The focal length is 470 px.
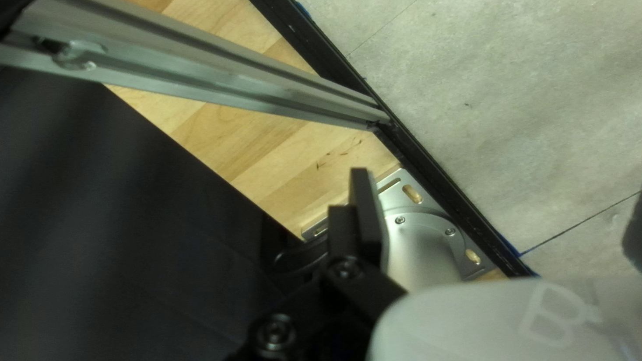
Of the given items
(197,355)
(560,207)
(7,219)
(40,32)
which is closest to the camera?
(40,32)

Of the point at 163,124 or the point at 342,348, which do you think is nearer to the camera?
the point at 342,348

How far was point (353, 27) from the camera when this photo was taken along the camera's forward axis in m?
0.351

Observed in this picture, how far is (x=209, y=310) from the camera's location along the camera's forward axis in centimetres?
46.0

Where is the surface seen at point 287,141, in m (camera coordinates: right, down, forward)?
(-0.030, -0.034, 0.414)

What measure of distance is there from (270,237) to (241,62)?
31.1 cm

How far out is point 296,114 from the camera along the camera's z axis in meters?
0.261

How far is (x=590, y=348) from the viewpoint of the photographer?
71mm

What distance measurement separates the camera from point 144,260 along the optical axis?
0.428 metres

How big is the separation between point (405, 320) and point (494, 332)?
1.4 centimetres

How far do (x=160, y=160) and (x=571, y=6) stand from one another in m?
0.367

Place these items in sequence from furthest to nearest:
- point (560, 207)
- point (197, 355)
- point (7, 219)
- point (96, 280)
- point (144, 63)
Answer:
point (560, 207) → point (197, 355) → point (96, 280) → point (7, 219) → point (144, 63)

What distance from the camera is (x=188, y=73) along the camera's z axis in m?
0.163

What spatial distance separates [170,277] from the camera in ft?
1.454

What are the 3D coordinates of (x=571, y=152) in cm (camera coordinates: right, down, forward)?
(23.1, -2.6, 43.9)

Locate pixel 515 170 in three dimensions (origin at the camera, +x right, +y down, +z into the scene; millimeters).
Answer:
(183, -9, 448)

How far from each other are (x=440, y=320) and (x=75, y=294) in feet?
1.253

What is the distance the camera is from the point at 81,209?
1.326ft

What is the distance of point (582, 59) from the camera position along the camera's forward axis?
0.381 metres

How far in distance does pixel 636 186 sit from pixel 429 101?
0.242 m

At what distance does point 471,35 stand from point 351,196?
275 millimetres

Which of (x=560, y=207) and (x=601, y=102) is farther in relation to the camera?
(x=560, y=207)
